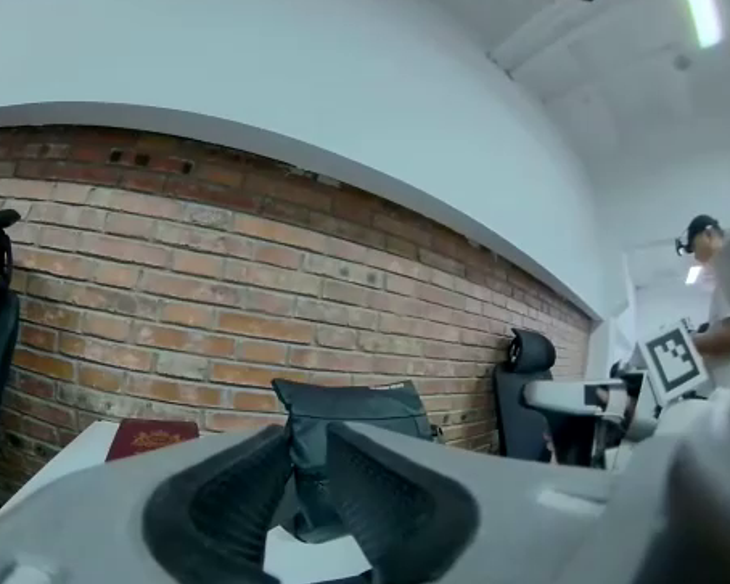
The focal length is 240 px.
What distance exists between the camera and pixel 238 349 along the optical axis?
48.5cm

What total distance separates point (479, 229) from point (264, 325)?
72.5 cm

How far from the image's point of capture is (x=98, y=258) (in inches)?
13.11

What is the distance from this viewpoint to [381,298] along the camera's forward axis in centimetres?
70.0

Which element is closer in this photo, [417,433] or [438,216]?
[417,433]

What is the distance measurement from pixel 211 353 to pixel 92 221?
428 millimetres

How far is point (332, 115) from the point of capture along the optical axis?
50.1 centimetres

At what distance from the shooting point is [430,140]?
66.0cm

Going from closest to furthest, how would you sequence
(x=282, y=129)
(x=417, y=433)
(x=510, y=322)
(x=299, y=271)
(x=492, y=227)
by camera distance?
(x=417, y=433) → (x=282, y=129) → (x=299, y=271) → (x=492, y=227) → (x=510, y=322)

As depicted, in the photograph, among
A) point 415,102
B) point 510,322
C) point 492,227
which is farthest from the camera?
point 510,322

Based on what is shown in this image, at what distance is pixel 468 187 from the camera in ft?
2.396

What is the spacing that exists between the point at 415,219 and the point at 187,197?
0.664 metres

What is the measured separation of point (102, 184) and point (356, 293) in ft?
2.322

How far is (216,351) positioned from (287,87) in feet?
2.054

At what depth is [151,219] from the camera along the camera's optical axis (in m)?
0.405

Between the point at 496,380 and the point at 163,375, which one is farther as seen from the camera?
the point at 496,380

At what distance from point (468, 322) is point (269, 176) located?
0.817 metres

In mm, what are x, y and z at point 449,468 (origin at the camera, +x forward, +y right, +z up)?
(67, 30, -56)

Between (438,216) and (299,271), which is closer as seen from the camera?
(299,271)

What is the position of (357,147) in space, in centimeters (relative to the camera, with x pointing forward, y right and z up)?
(52.9, -0.6, 33.6)

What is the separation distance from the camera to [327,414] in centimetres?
31.0

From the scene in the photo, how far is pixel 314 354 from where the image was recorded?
57.9cm

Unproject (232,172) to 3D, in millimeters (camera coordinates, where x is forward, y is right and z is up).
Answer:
(511, -313, 304)
